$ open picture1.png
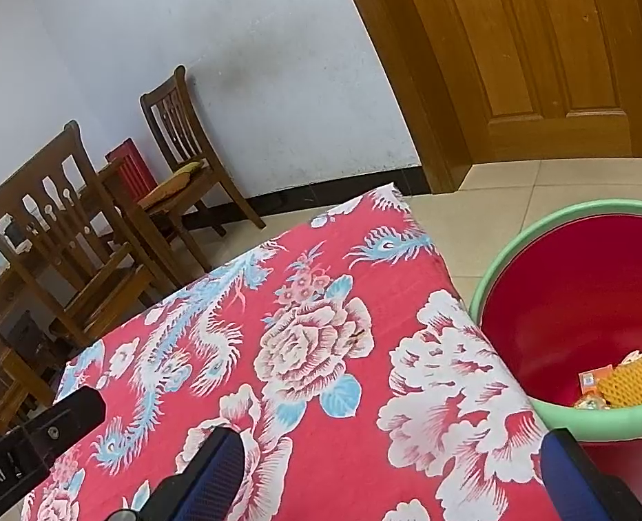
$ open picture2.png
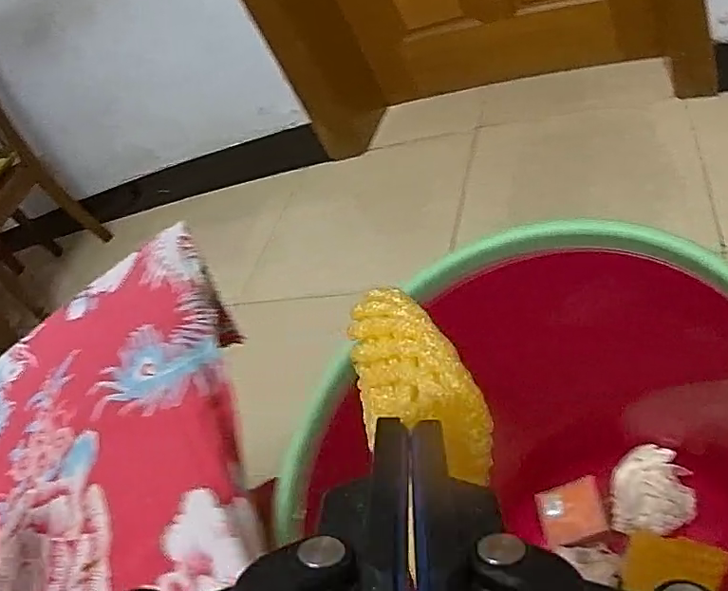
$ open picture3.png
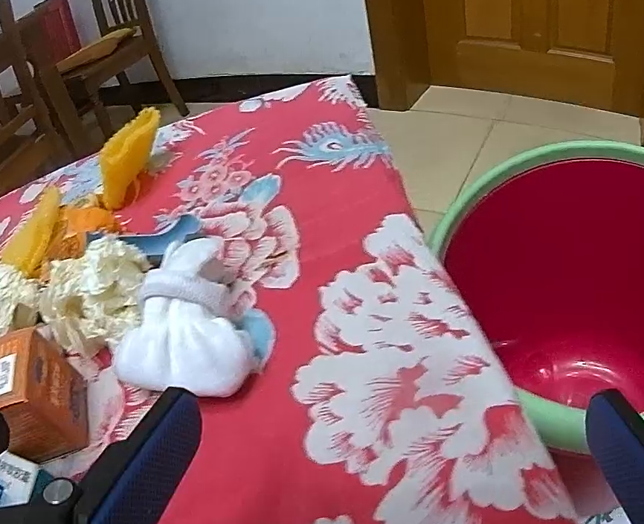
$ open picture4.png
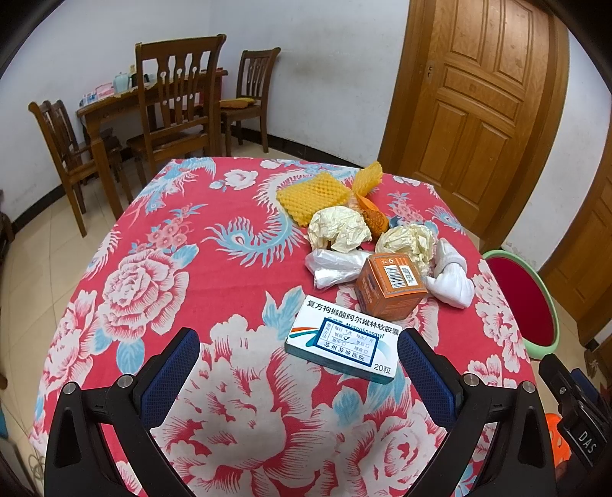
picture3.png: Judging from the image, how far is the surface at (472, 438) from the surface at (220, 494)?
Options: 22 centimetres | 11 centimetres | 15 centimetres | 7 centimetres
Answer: 11 centimetres
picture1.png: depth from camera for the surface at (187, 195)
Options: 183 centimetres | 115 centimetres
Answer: 183 centimetres
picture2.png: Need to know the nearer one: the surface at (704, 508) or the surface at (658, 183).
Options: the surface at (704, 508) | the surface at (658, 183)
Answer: the surface at (704, 508)
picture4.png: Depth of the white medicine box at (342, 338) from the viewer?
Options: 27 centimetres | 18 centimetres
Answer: 18 centimetres
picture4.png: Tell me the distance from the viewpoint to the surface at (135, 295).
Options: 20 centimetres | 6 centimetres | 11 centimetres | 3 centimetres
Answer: 20 centimetres
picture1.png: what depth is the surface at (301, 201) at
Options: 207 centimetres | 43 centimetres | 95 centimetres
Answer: 207 centimetres
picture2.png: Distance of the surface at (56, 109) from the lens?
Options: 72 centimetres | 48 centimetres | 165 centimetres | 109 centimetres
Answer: 165 centimetres
